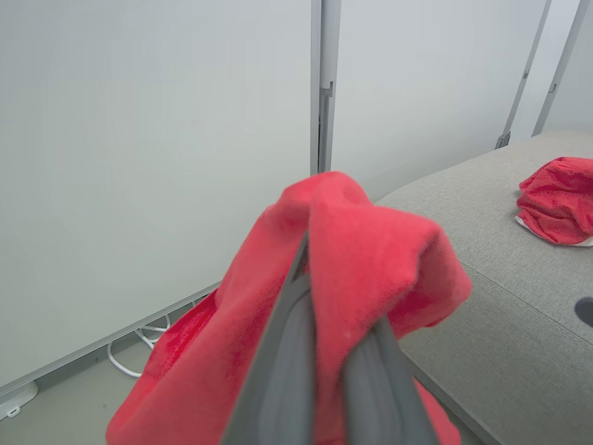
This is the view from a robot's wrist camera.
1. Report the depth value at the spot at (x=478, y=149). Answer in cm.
Roughly 122.3 cm.
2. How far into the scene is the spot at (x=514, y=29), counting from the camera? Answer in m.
Roughly 0.952 m.
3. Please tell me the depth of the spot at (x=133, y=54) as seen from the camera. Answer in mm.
The camera is 468 mm from the spot at (x=133, y=54).
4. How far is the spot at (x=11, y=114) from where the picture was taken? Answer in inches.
16.7 in, roughly.
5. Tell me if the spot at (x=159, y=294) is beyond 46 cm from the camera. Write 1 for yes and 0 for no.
1
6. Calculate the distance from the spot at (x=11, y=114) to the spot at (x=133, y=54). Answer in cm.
17.8 cm
